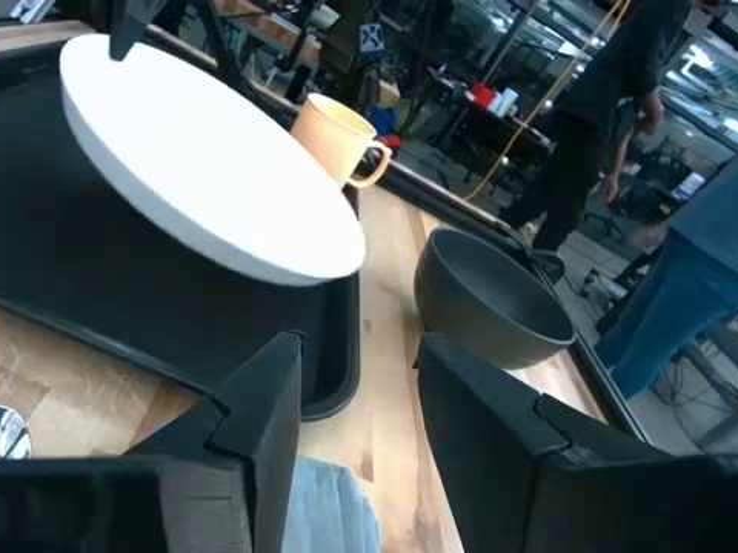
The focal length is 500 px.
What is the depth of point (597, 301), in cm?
370.5
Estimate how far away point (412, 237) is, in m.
0.644
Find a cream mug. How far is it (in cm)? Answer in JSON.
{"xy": [334, 132], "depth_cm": 53.3}
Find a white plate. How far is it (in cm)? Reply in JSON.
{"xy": [180, 115], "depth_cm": 43.5}
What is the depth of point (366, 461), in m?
0.299
